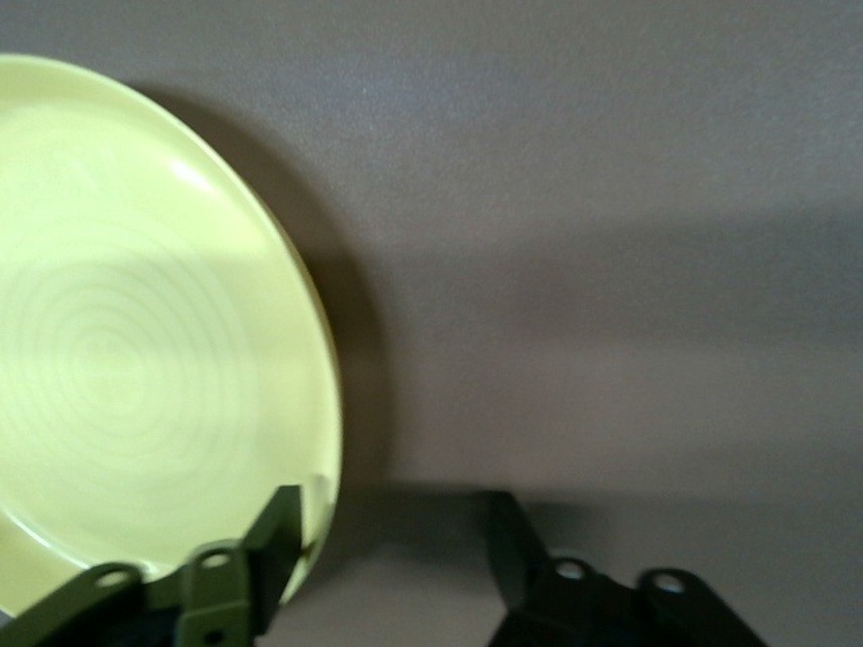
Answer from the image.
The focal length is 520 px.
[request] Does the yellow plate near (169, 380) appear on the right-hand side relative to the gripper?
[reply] no
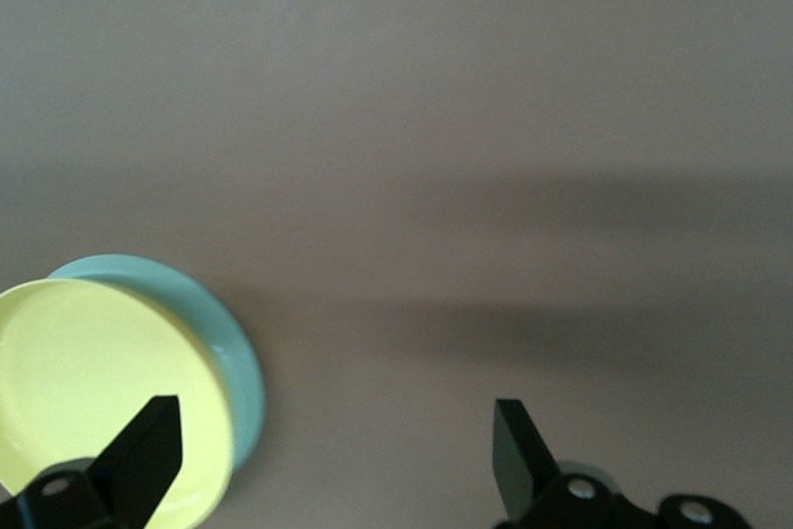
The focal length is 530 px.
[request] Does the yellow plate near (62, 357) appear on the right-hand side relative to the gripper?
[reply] no
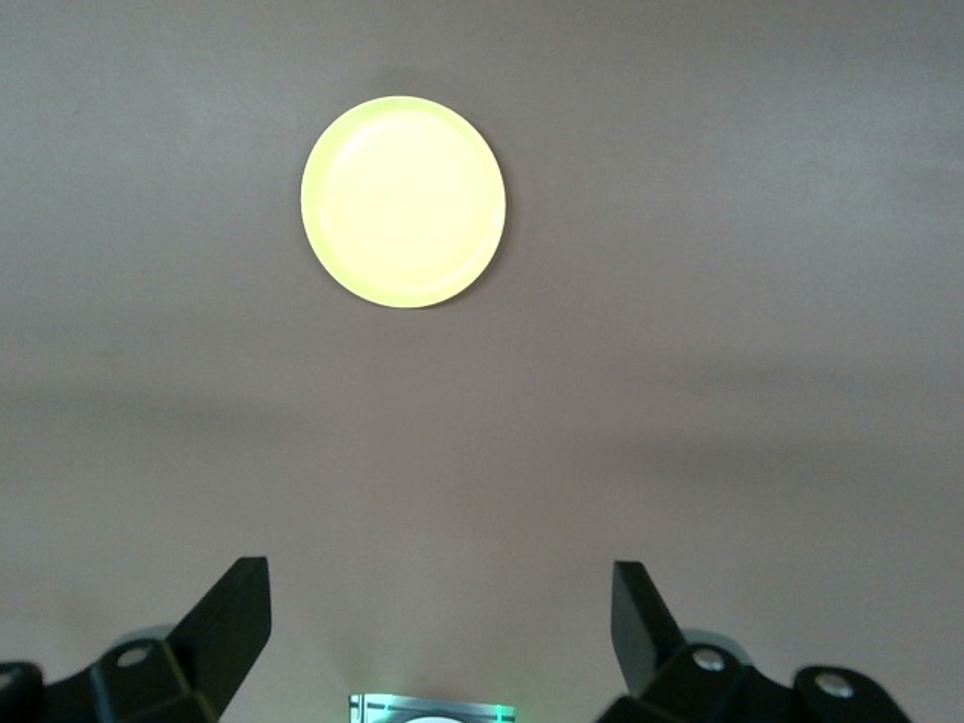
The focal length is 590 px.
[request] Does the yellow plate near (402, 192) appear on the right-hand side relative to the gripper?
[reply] no
